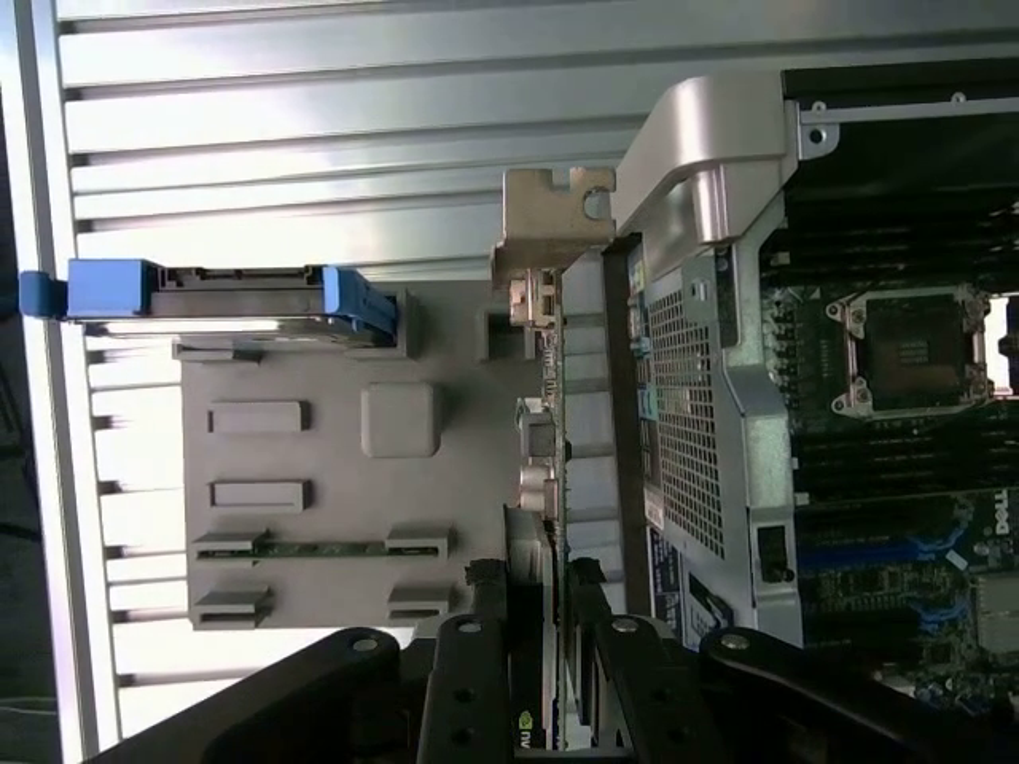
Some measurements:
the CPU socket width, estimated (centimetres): 8
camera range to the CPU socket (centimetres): 37
